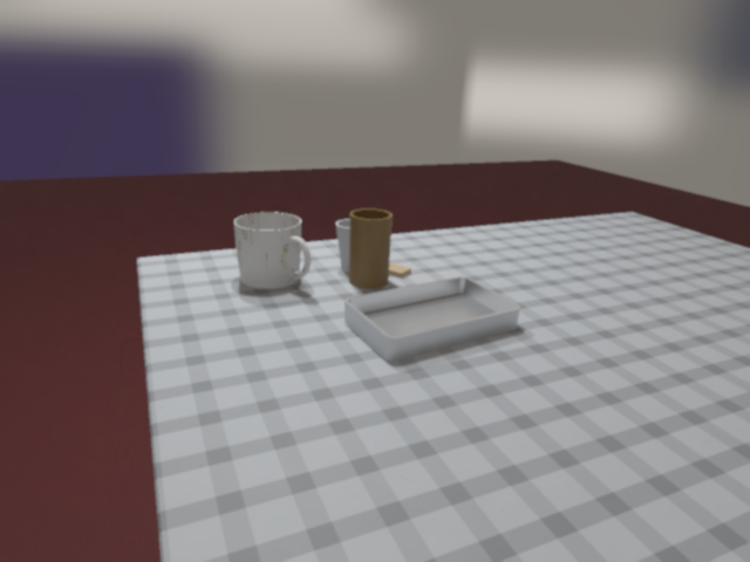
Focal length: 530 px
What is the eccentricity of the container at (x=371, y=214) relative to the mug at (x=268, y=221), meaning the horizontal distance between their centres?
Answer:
15.3 cm
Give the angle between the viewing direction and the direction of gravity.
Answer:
68 degrees
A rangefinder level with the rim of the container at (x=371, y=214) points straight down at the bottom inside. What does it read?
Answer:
10.4 cm
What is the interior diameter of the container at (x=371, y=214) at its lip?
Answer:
5.6 cm
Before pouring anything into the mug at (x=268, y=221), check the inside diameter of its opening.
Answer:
9.5 cm
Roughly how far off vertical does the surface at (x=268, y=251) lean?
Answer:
1 degree
